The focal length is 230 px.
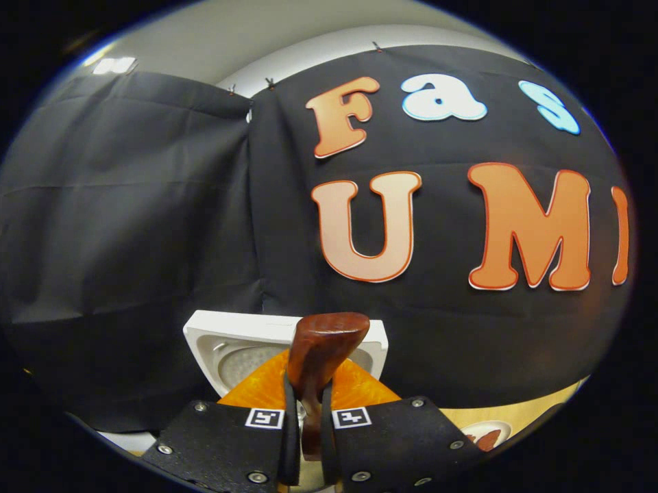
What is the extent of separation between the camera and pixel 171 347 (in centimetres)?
58.3

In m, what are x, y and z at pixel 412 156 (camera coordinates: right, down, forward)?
(0.206, -0.245, 0.464)

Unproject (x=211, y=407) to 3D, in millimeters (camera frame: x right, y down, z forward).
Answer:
(-44, 73, 55)

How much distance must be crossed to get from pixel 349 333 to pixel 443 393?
24.12 inches

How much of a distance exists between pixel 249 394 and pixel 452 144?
0.59 meters

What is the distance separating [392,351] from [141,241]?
823mm

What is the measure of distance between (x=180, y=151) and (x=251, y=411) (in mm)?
874

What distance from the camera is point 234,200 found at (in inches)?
30.68

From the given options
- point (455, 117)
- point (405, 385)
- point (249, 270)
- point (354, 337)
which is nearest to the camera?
point (354, 337)

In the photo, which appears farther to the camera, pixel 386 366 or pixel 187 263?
pixel 187 263

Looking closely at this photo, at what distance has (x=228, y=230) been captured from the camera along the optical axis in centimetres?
74.8

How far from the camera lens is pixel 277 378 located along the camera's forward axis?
0.09 metres

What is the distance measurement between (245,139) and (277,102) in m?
0.24

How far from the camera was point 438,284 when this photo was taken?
442 mm

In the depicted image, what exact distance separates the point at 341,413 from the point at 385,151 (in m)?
0.58

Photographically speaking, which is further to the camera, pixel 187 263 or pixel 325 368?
pixel 187 263

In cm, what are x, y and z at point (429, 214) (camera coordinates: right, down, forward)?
(22.5, -8.1, 45.1)

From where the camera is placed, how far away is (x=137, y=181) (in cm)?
47.6

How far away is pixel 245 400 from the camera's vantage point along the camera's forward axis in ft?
0.23

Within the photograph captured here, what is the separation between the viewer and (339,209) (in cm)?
58.0

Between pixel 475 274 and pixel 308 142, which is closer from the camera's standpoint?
pixel 475 274

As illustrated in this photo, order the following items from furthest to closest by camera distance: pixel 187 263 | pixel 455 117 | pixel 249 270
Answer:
1. pixel 249 270
2. pixel 187 263
3. pixel 455 117

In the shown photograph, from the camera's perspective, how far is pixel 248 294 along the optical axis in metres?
0.78
